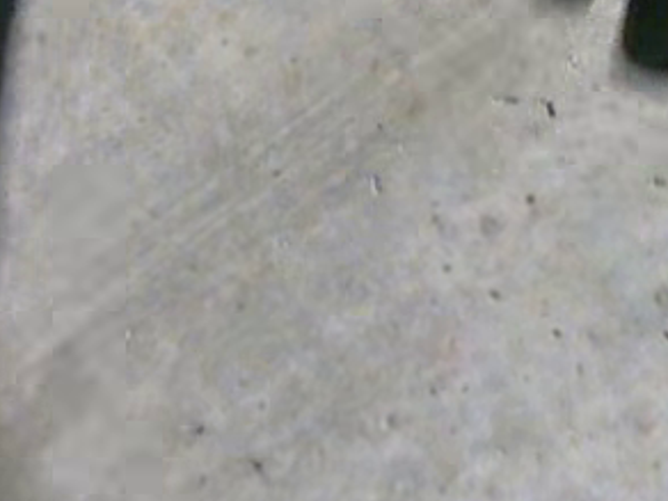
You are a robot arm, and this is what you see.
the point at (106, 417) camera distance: 520 millimeters
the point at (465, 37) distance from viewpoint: 541 millimeters
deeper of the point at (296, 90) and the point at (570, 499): The point at (296, 90)
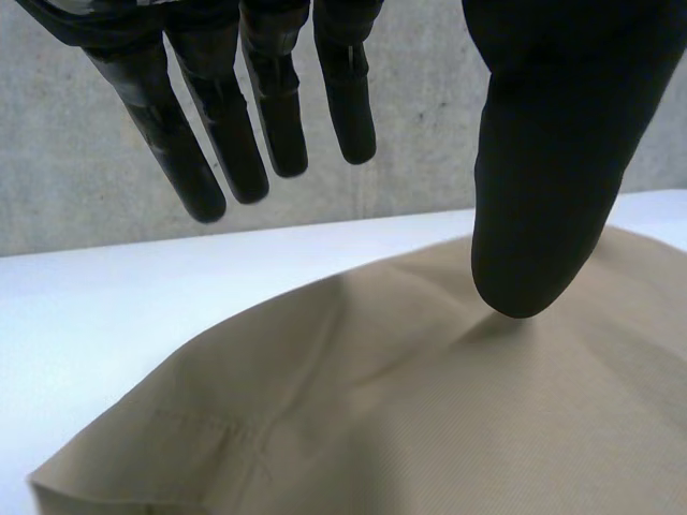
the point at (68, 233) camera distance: 575 millimeters
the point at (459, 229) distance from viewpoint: 613 millimeters
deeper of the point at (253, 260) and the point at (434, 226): The point at (434, 226)
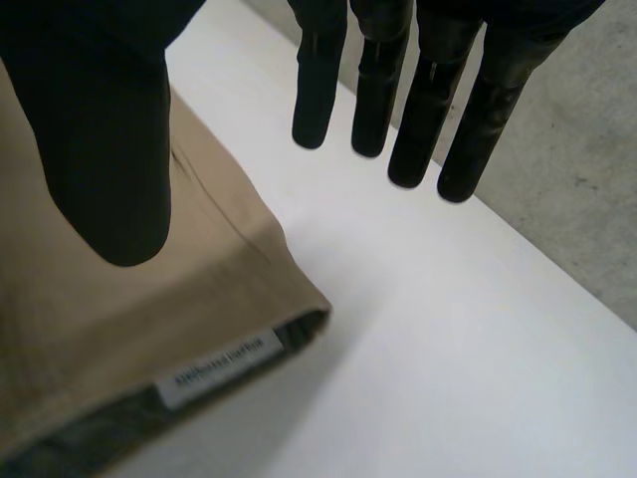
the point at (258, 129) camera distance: 426 millimeters
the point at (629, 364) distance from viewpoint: 481 millimeters
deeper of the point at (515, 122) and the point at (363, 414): The point at (515, 122)
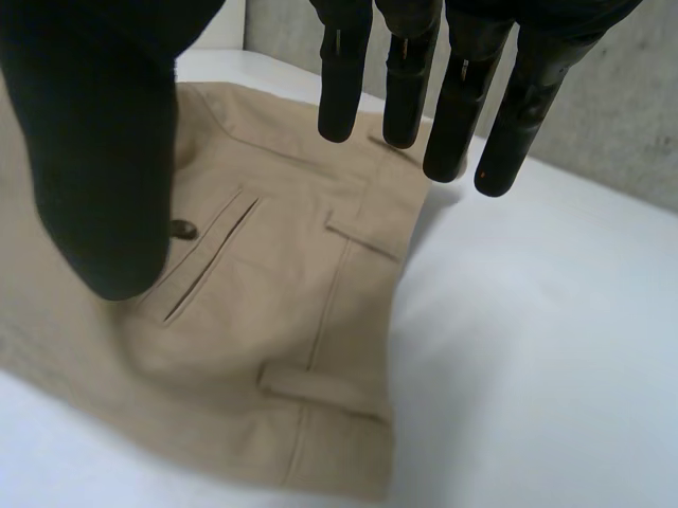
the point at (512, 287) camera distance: 336 millimeters
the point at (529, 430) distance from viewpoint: 238 millimeters
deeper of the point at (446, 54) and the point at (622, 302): The point at (446, 54)
